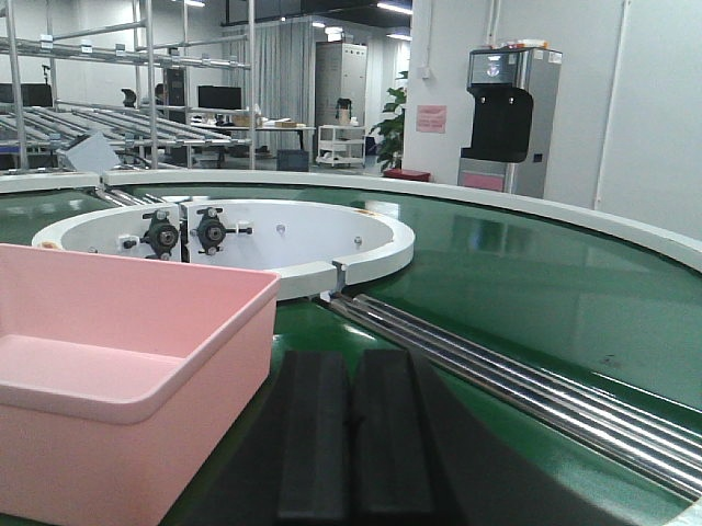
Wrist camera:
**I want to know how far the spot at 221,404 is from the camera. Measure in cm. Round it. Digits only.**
41

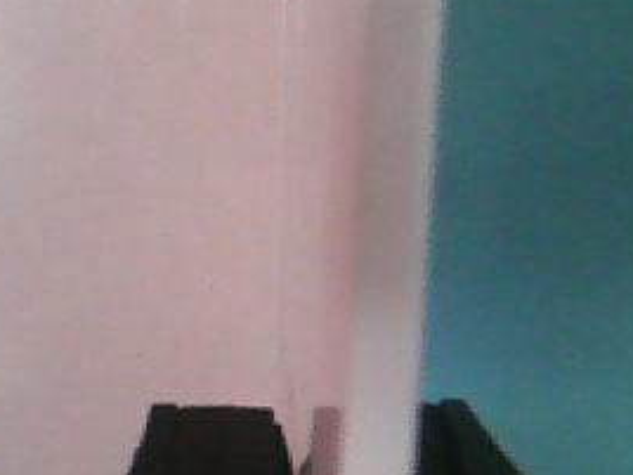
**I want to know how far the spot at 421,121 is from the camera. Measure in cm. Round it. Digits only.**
10

